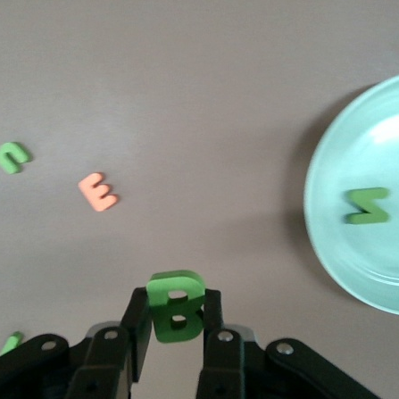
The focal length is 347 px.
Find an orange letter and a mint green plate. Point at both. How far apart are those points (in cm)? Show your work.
Orange letter: at (96, 193), depth ≈ 30.3 cm
Mint green plate: at (329, 239), depth ≈ 29.1 cm
Difference in the image plane ≈ 20.4 cm
Depth difference = 30.3 − 29.1 = 1.2 cm
Straight-line distance = √(difference in the image plane² + depth difference²) = √(20.4² + 1.2²) = 20.4 cm
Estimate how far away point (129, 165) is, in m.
0.31
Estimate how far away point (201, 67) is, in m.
0.29
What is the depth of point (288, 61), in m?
0.29
